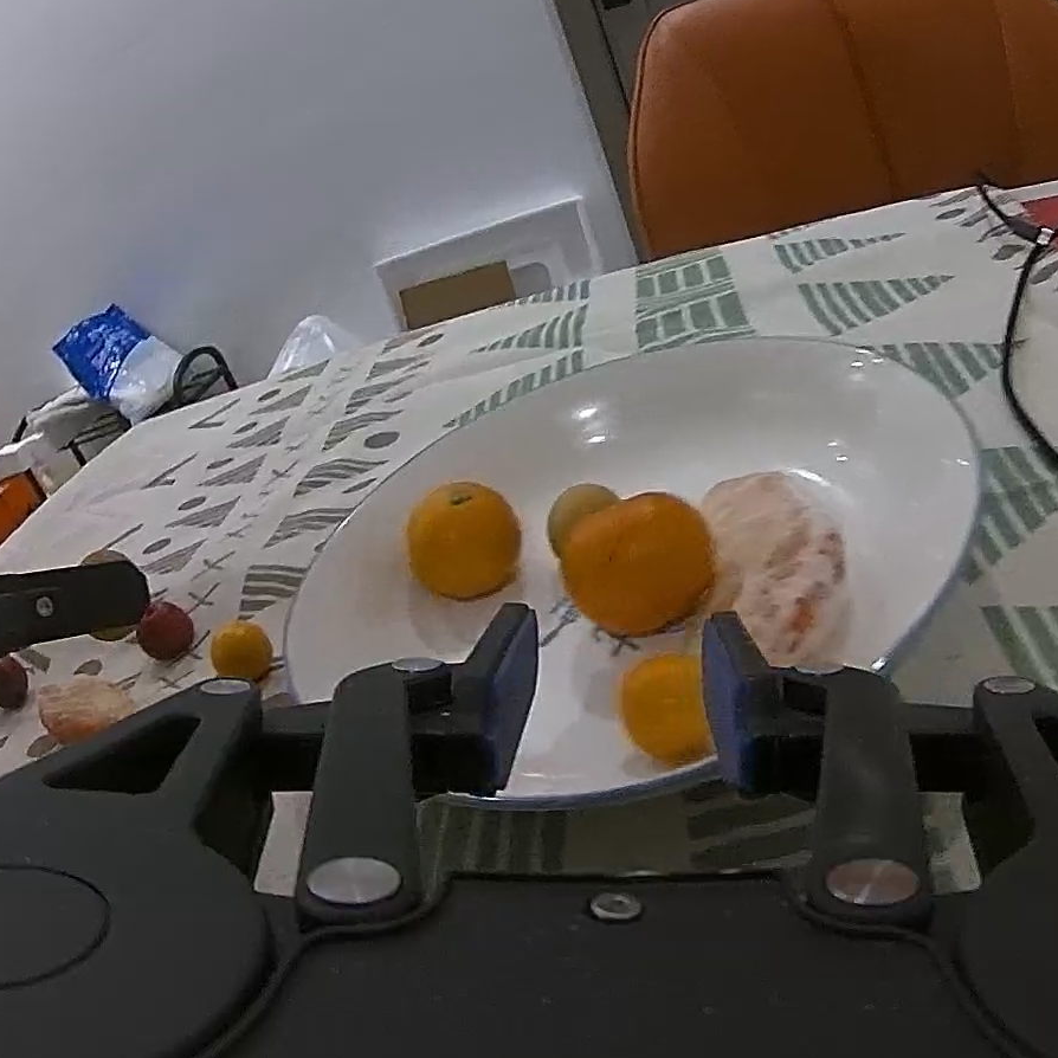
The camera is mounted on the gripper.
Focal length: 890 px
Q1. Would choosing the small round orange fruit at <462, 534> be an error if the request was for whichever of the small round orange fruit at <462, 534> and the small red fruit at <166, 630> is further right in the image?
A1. No.

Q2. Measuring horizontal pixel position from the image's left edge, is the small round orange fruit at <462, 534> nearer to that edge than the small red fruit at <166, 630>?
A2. No.

